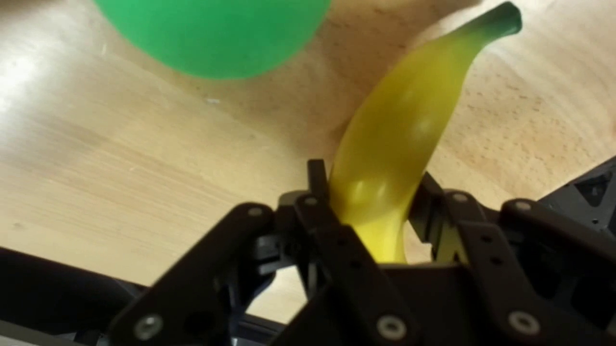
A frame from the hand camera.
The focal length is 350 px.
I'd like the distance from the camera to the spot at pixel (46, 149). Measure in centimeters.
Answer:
Estimated at 17.4 cm.
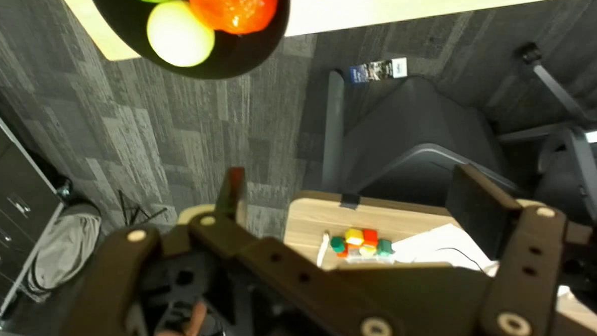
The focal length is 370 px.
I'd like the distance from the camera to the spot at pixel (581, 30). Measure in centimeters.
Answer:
Estimated at 106.7 cm.
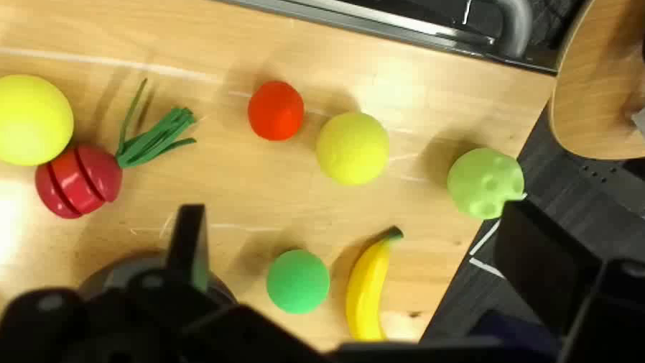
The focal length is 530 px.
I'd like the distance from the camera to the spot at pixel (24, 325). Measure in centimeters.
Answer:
Estimated at 9.0 cm.
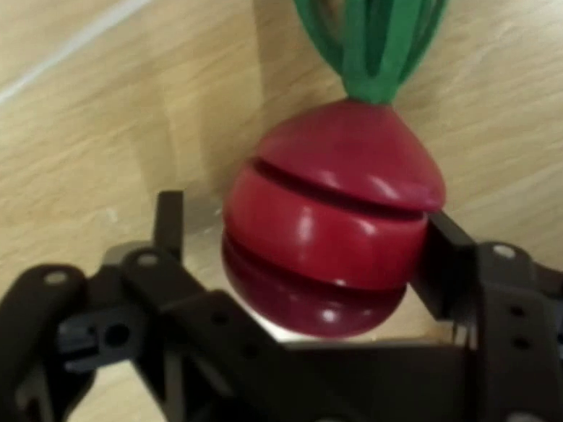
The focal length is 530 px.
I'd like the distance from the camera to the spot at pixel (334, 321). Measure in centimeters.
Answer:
Estimated at 13.2 cm.
